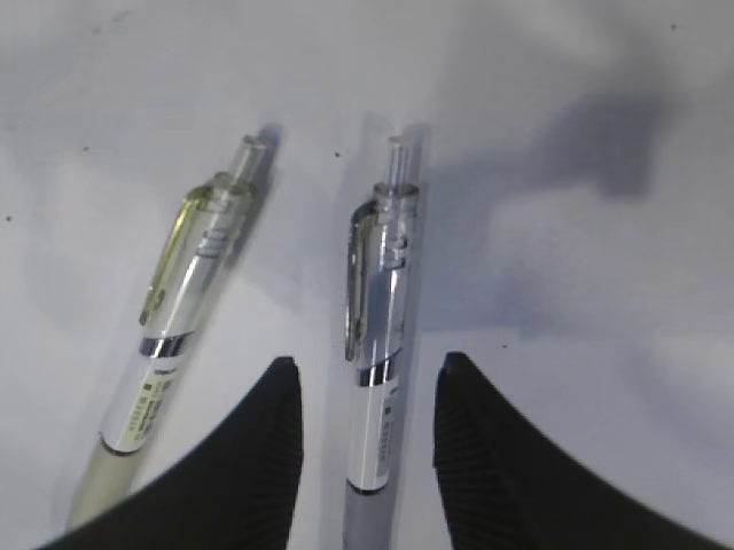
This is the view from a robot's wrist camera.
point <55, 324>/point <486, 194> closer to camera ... Point <486, 194>
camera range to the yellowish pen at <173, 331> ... 14.5 cm
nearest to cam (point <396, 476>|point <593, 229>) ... Point <593, 229>
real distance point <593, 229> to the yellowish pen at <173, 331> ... 10.8 cm
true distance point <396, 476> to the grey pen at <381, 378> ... 3.9 cm
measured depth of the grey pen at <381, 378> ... 14.4 cm
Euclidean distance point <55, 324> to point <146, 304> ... 3.2 cm
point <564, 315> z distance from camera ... 14.4 cm
